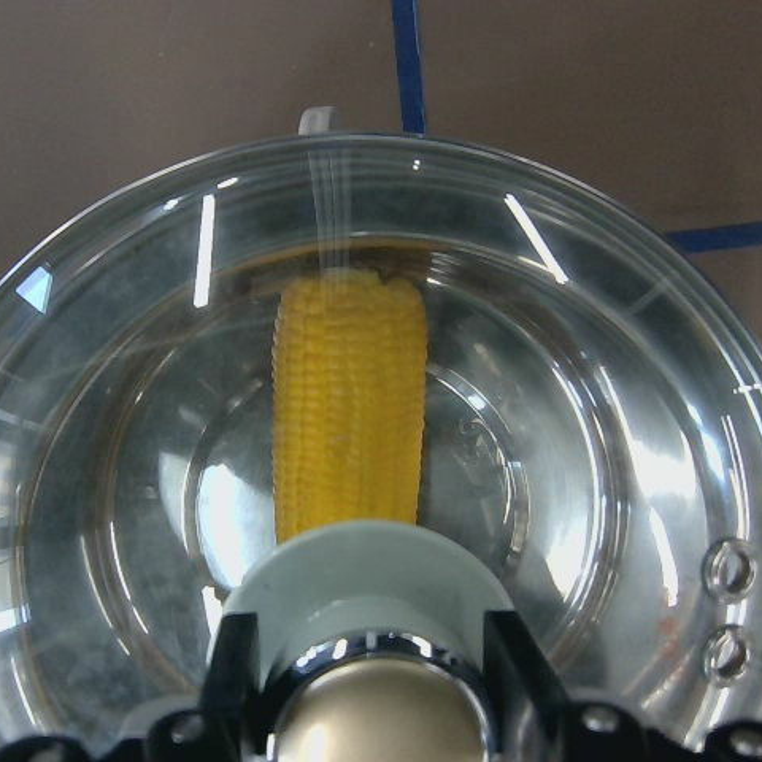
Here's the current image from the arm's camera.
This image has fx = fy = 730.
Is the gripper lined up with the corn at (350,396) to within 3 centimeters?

No.

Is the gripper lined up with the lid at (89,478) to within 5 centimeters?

No.

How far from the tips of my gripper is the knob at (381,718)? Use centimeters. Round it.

3 centimeters.

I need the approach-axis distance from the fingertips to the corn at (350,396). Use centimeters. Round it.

7 centimeters.

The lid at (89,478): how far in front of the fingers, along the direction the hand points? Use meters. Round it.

0.08 meters.

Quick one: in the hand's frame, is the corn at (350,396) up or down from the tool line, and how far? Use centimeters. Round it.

5 centimeters up.

